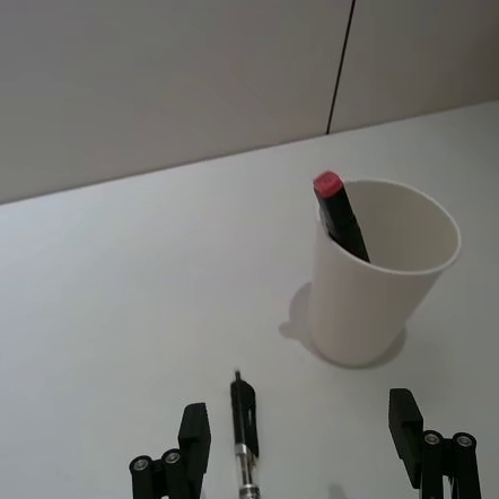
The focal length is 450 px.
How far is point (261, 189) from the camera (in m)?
0.458
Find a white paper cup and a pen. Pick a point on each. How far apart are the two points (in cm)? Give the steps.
White paper cup: at (362, 301), depth ≈ 26.3 cm
Pen: at (242, 392), depth ≈ 29.1 cm
Difference in the image plane ≈ 9.6 cm
Depth difference = 29.1 - 26.3 = 2.8 cm
Straight-line distance = √(difference in the image plane² + depth difference²) = √(9.6² + 2.8²) = 10.0 cm
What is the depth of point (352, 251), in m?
0.247
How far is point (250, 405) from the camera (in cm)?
28.9
